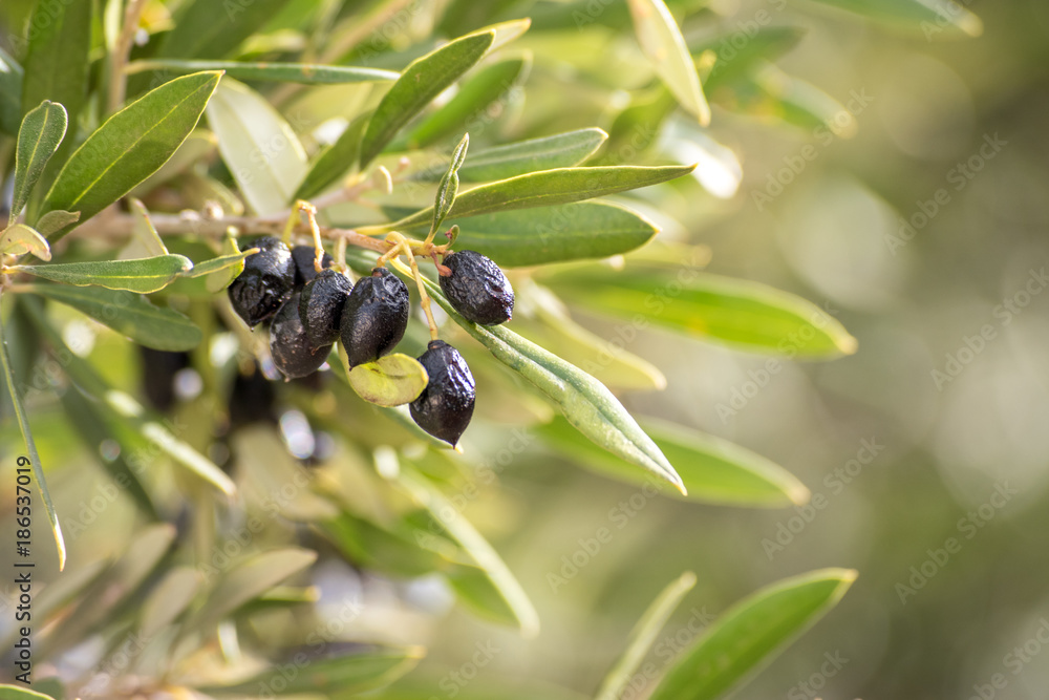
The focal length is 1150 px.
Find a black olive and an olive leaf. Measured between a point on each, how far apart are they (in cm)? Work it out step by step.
Black olive: at (445, 394), depth: about 19.6 cm
Olive leaf: at (546, 191), depth: about 20.1 cm
Offset in the image plane: about 3.9 cm
Depth offset = 20.1 - 19.6 = 0.5 cm
Straight-line distance = sqrt(offset in the image plane^2 + depth offset^2) = sqrt(3.9^2 + 0.5^2) = 3.9 cm
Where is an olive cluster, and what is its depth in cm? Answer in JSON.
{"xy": [367, 320], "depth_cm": 19.2}
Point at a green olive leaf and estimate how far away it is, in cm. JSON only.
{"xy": [116, 272], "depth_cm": 19.4}
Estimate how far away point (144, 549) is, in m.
0.288
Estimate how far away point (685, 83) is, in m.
0.260
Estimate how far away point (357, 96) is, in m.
0.285
